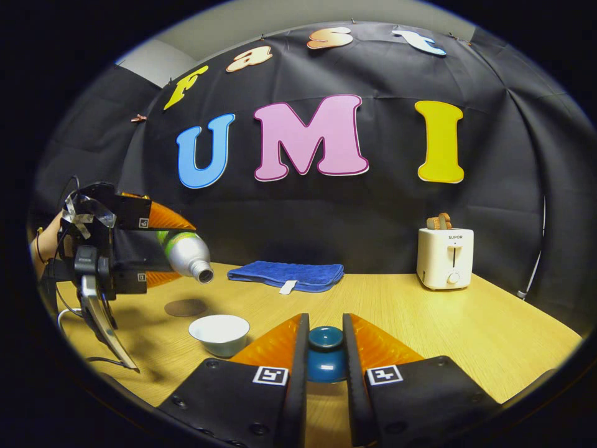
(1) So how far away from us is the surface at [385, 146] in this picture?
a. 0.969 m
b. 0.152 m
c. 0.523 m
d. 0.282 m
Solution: c.
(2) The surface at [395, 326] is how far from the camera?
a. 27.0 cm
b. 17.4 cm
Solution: a.
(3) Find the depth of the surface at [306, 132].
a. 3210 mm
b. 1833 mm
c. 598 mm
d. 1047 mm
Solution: c.
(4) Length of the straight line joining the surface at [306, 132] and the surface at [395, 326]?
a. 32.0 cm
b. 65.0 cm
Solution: b.
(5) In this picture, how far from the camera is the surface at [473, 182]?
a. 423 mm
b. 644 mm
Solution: a.
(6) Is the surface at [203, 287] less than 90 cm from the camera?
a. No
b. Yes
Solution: b.
